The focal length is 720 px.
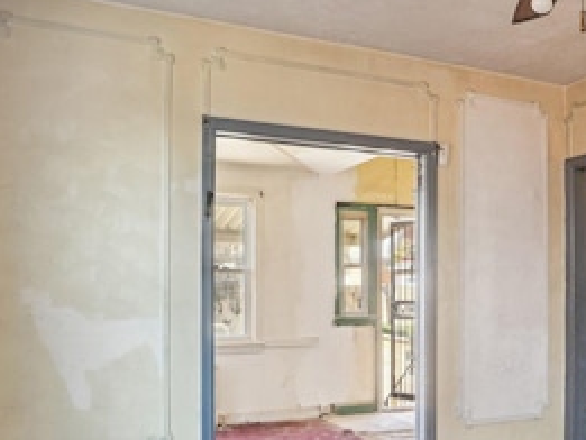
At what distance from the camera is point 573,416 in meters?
4.48

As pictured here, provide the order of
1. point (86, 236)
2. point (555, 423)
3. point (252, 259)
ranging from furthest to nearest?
point (252, 259) → point (555, 423) → point (86, 236)

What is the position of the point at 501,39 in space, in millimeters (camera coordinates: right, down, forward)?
(1158, -1000, 3984)

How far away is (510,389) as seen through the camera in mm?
4405

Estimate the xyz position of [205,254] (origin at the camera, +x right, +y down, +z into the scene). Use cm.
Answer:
(-43, 19, 396)

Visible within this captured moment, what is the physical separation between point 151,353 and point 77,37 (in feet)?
5.09

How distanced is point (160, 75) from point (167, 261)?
0.93 metres

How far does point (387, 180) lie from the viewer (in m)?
7.39

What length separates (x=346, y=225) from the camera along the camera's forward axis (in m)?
7.38

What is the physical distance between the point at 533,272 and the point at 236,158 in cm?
318

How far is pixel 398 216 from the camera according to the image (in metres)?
7.56

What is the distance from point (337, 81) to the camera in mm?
4279

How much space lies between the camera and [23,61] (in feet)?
12.5

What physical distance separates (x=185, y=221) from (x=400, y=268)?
3.89m

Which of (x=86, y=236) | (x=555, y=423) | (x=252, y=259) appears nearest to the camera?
(x=86, y=236)

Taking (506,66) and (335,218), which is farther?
(335,218)

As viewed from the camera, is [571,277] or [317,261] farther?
[317,261]

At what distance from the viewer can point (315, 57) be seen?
4244mm

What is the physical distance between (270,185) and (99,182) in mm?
3393

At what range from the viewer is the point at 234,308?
23.1 feet

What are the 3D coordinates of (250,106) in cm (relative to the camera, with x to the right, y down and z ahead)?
(-19, -59, 410)

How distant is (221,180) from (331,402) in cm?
235

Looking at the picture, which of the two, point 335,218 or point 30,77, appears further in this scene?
point 335,218
